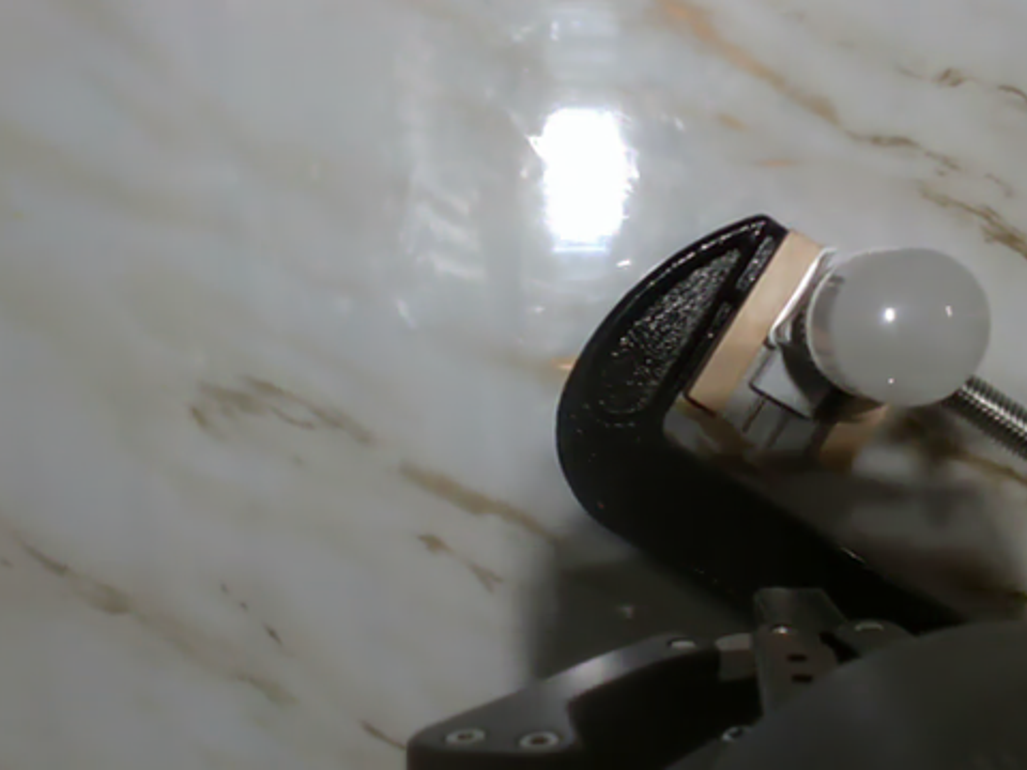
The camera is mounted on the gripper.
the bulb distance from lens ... 11.3 in
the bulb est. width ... 2.2 in
